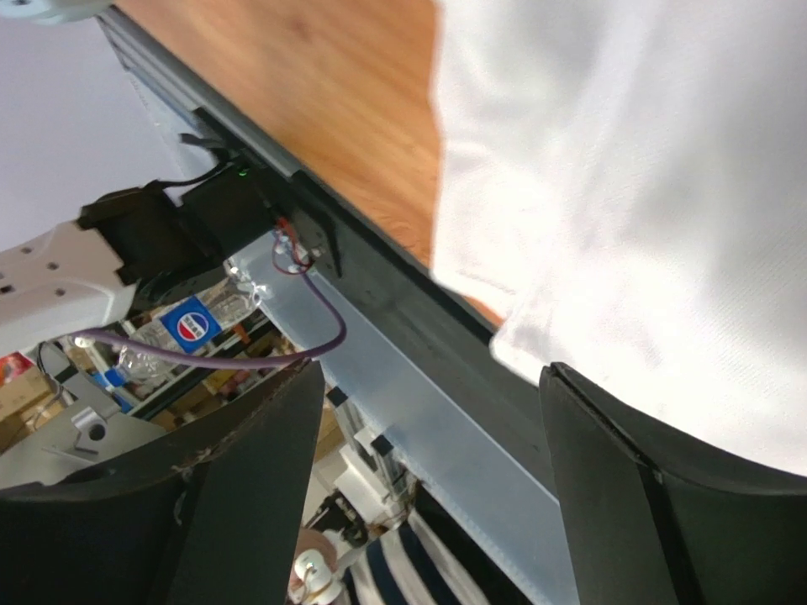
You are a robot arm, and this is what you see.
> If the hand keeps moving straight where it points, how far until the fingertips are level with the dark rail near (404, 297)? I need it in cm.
16.4 cm
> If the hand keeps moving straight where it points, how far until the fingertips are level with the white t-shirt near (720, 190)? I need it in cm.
3.4 cm
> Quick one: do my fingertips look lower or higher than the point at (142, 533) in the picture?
Higher
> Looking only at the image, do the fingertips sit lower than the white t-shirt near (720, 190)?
Yes
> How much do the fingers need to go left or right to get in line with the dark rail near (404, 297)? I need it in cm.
1.8 cm to the left
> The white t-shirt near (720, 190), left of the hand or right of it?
Right
